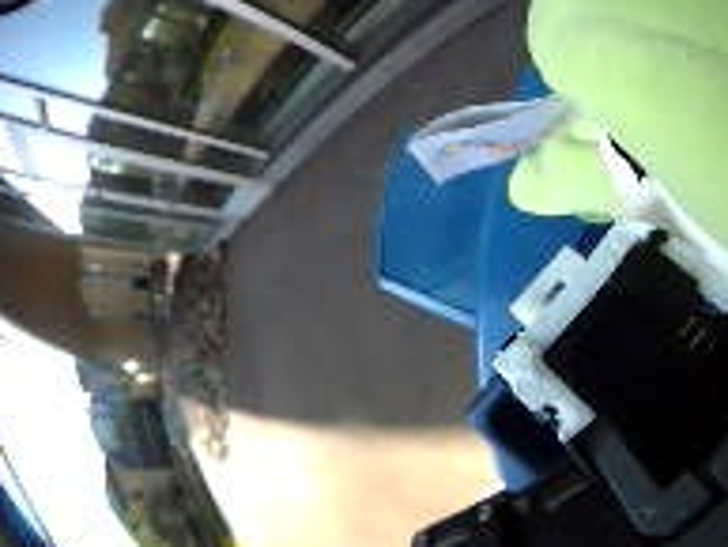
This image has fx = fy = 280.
What is the direct line distance between point (273, 232) and point (382, 160)?
[A] 1.48 metres
[B] 0.91 metres
A
What is the depth value of point (205, 356)?
[A] 9.44 metres
[B] 4.56 metres
B
depth from camera for point (284, 201)
[A] 1.70 metres
[B] 2.44 metres
B
So how far is point (284, 201) from point (265, 228)?
[A] 0.45 metres
[B] 0.10 metres
[C] 0.27 metres
[D] 0.16 metres
A
Ranking point (330, 371) and point (265, 228) by distance from the camera, which comes out farther?
[A] point (265, 228)
[B] point (330, 371)
A
Point (273, 232) and point (443, 364): which one is nearer to the camera?
[A] point (443, 364)
[B] point (273, 232)
A
How far does point (382, 160) lie from the point of view of this shot?
[A] 2.16 metres
[B] 1.48 metres
[C] 1.01 metres
B
Please estimate how far point (443, 364) lies from point (330, 371).
[A] 4.95 metres
[B] 2.82 metres
[C] 1.60 metres
[D] 0.91 metres
D
